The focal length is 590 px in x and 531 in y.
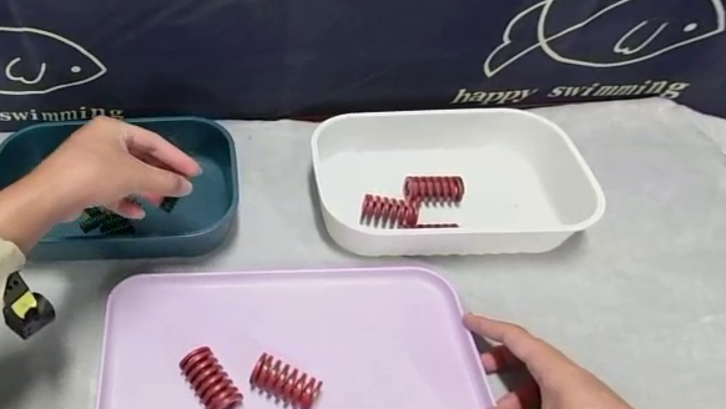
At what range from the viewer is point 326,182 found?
614 mm

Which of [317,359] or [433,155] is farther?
[433,155]

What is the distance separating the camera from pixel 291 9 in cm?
53.2

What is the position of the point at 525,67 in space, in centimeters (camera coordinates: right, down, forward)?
(17.1, -16.7, 70.1)

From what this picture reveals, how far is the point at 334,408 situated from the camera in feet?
1.60

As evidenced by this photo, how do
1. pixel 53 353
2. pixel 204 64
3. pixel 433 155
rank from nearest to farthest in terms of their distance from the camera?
pixel 53 353
pixel 204 64
pixel 433 155

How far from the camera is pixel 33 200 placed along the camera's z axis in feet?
1.09

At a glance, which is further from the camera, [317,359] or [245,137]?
[245,137]

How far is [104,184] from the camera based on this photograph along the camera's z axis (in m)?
0.37

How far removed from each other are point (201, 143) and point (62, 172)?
0.26 metres

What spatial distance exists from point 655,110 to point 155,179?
23.50 inches

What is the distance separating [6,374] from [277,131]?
38.6 cm

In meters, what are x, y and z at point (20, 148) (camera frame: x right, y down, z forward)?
(-0.332, -0.058, 0.517)

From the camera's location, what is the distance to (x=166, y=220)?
0.57 meters

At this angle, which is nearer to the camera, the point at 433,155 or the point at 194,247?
the point at 194,247

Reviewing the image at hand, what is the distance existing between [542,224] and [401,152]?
0.14 meters

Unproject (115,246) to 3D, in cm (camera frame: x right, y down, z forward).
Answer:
(-21.4, 4.4, 49.1)

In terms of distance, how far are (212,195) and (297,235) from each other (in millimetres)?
100

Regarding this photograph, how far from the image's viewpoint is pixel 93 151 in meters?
0.38

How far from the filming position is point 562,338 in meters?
0.57

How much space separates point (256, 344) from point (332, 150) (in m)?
0.23

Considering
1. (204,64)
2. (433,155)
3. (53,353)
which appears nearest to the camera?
(53,353)

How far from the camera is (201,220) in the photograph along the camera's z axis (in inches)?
23.01
